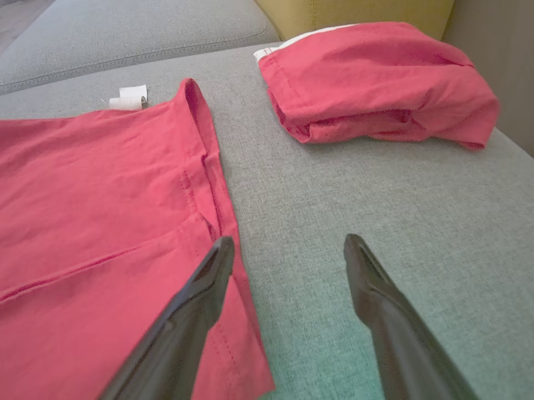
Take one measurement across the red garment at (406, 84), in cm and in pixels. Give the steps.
True size ≈ 16.9 cm
Endpoints: (265, 79), (489, 87)
Size in the image = √((489 − 265)² + (87 − 79)²) = 224 px
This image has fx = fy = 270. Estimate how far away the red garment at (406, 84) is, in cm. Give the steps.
Depth = focal length × true size ÷ size in the image = 270 × 16.9 ÷ 224 = 20.4 cm
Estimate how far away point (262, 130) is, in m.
0.217
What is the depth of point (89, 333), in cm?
12.6
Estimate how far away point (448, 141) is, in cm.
21.4
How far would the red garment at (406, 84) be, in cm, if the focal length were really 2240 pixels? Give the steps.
Depth = focal length × true size ÷ size in the image = 2240 × 16.9 ÷ 224 = 169.0 cm
